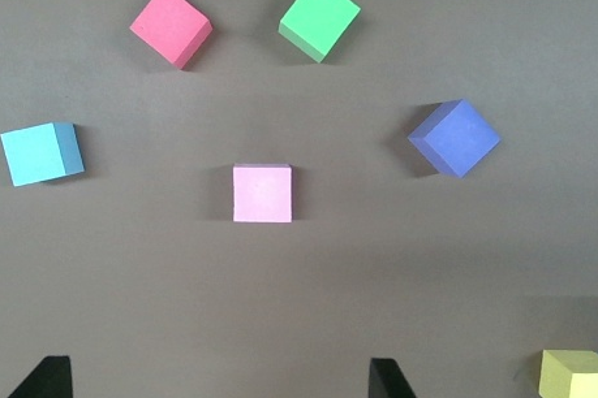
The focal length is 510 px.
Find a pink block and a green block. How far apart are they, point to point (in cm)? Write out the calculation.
Pink block: at (171, 25), depth ≈ 52.6 cm
Green block: at (321, 12), depth ≈ 51.9 cm
Gap across the image ≈ 15.6 cm
Depth gap = 52.6 − 51.9 = 0.7 cm
Distance = √(gap across the image² + depth gap²) = √(15.6² + 0.7²) = 15.6 cm
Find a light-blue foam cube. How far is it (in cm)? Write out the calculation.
Position in the image: (43, 152)
Edge pixels: (6, 161), (77, 144)
Span in the image = √((77 − 6)² + (161 − 144)²) = 73 px
Real span ≈ 7.8 cm
Distance from the camera = focal length × real span ÷ span in the image = 510 × 7.8 ÷ 73 = 54.5 cm
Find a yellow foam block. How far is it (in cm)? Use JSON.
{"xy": [584, 386], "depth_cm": 57.5}
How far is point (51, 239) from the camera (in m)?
0.617
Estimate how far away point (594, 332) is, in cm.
62.7
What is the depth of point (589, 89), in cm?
58.7
